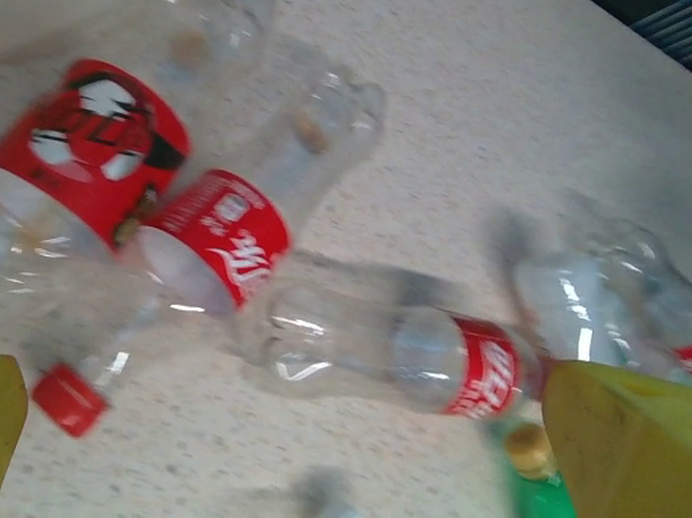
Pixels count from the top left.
Query: Suppose a tracker confused the two and placed the red cap near (x=64, y=393) at the green bottle near (x=537, y=483)'s location. In the image, is its error toward the left or right?
A) left B) right
Result: B)
Query: If the green bottle near (x=537, y=483) were moved across to the opposite side of the gripper, which way would it go in the image, left or right?
A) left B) right
Result: A)
Query: Is the strip of image to the left of the red cap near (x=64, y=393) wider than the strip to its right?
A) no B) yes
Result: A)
